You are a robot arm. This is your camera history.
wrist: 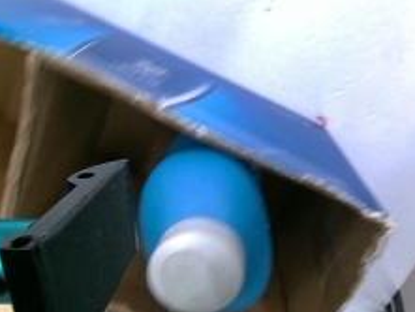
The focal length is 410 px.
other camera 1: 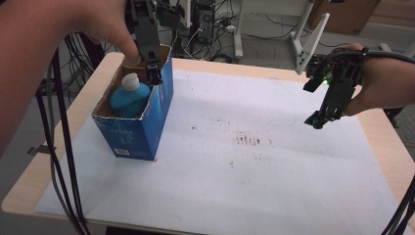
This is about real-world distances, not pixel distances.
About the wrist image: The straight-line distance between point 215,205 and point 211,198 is 4 millimetres.
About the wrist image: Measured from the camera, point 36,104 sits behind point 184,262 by 26 millimetres.
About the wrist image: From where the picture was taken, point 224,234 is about 142 millimetres away.
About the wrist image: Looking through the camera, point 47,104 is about 175 millimetres away.
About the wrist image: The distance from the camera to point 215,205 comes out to 153 millimetres.
